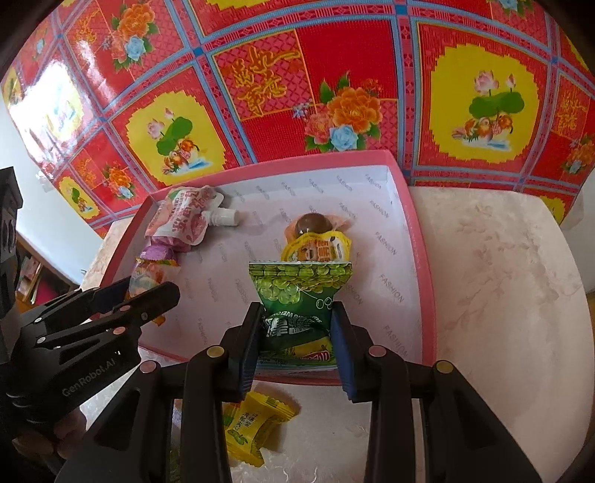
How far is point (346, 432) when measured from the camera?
94 mm

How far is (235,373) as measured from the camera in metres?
0.066

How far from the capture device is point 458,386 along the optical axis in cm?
5.1

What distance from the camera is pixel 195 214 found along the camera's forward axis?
0.646 ft

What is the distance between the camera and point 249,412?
10.2 cm

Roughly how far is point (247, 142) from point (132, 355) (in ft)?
0.604

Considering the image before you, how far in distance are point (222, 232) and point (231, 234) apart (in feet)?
0.034

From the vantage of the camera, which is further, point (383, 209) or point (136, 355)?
point (383, 209)

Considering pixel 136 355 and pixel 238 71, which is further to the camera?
pixel 238 71

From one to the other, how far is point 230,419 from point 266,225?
0.497 feet

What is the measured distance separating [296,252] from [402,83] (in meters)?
0.147

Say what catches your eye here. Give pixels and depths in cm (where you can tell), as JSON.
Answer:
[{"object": "green pea-snack bag", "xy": [298, 297], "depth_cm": 10.7}, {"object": "pale floral table", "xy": [502, 282]}]

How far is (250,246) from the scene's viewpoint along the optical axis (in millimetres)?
186

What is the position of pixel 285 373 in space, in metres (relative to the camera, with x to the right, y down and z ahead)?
(-0.006, 0.061, 0.100)

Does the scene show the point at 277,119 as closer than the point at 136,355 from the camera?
No

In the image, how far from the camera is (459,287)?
0.123 metres

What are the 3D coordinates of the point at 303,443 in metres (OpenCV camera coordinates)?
(0.003, 0.111, 0.095)

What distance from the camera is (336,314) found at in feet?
0.330
